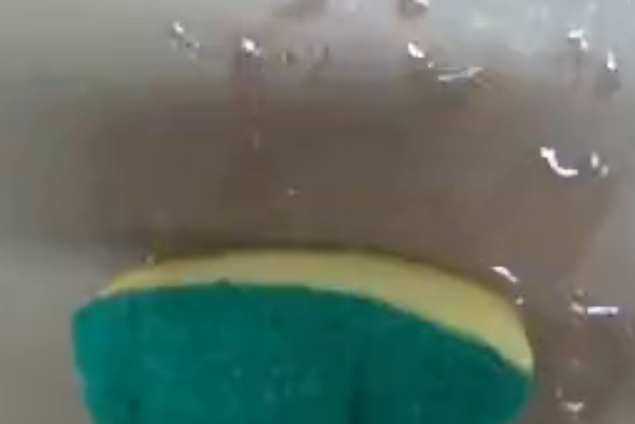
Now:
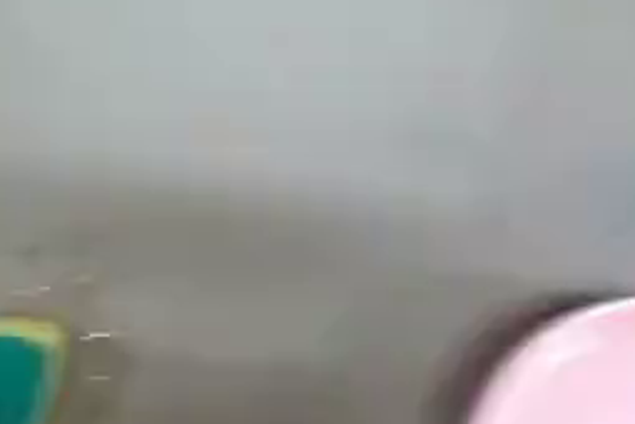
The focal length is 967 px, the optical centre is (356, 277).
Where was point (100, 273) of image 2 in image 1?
[615, 158]
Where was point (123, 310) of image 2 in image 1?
out of view
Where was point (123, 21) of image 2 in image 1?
out of view
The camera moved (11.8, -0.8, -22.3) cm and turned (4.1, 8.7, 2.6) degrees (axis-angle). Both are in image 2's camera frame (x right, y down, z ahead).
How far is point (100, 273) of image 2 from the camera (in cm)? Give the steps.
In image 1: (615, 158)
Lens distortion: small
Without the rotation = (615, 158) rotated by (-4.1, -8.7, -2.6) degrees = (458, 222)
Disparity in x = 458 - 100 = 358 px
Pixels from centre = 458 - 356 = 102 px
Depth = (focal length × move right - pixels from centre × move ahead) / disparity = (967 × 11.8 - 102 × (-22.3)) / 358 = (11410.6 - (-2274.6)) / 358 = 13685.2 / 358 = 38.2 cm
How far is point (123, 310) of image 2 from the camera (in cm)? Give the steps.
In image 1: out of view, so can't triangulate
Estimated depth ≈ 38.7 cm
